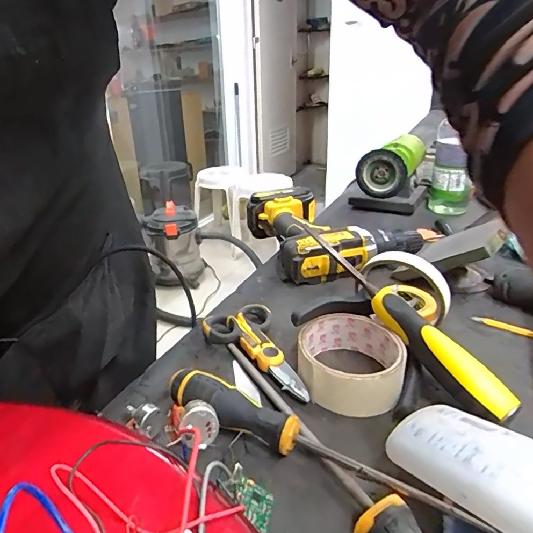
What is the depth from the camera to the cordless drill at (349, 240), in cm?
58.3
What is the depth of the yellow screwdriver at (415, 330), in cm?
36.9
